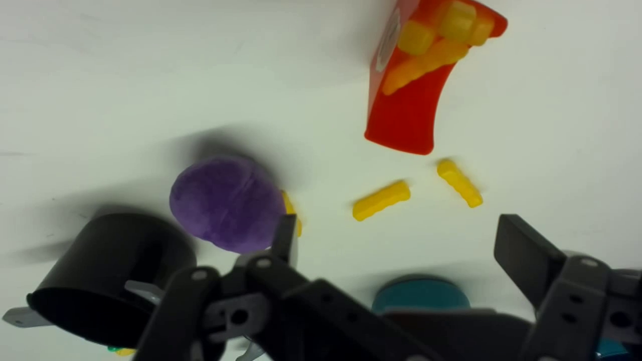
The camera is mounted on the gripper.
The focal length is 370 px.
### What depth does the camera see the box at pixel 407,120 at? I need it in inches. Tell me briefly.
7.7 in.

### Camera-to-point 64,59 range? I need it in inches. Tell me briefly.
9.4 in.

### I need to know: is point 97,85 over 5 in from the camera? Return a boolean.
true

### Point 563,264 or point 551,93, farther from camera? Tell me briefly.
It's point 551,93.

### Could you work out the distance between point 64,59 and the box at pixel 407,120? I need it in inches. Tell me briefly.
About 8.7 in.

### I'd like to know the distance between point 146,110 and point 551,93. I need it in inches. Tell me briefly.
11.0 in or so.

